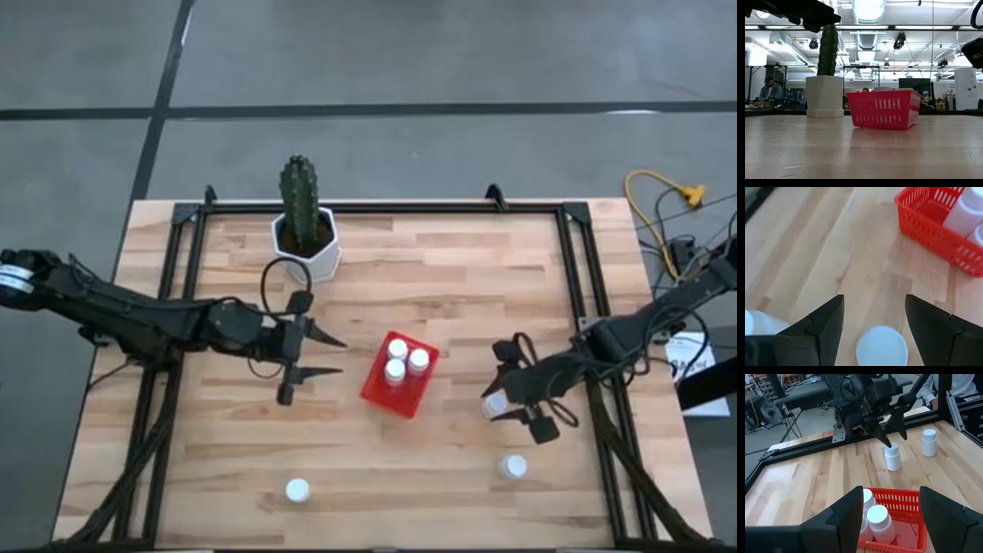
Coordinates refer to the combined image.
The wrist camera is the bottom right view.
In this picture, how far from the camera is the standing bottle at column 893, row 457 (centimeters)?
approx. 47.5 centimeters
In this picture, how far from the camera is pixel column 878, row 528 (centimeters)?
approx. 27.4 centimeters
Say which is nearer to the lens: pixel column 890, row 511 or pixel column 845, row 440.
pixel column 890, row 511
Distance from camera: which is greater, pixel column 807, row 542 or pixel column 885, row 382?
pixel column 885, row 382
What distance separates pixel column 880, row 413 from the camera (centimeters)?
approx. 38.6 centimeters
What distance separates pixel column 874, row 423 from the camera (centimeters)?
approx. 39.1 centimeters
